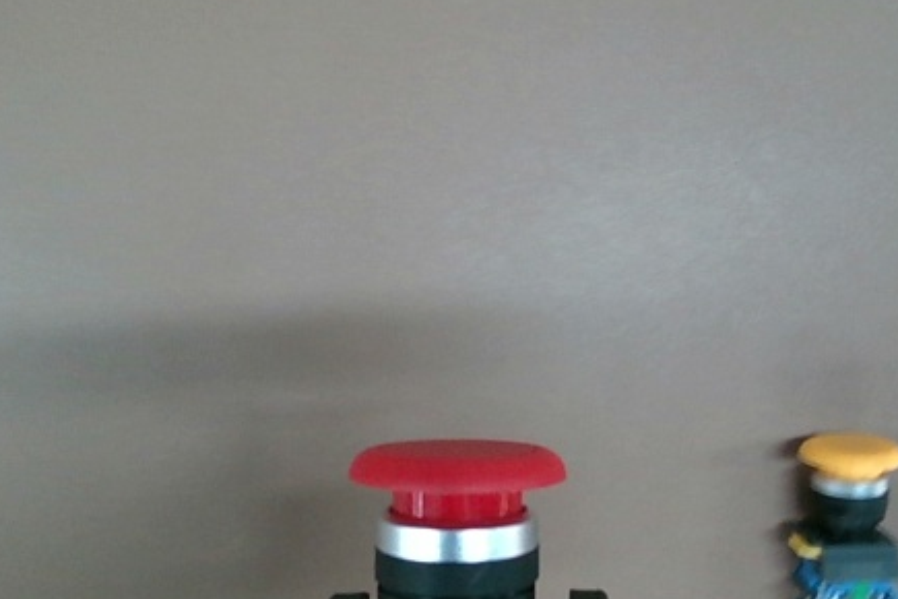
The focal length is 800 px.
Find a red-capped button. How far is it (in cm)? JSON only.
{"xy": [446, 482], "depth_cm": 13.2}
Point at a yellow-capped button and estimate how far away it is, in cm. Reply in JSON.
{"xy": [855, 457], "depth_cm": 30.3}
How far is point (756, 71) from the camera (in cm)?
31.6
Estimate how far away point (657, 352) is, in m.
0.323
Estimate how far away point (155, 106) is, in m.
0.307
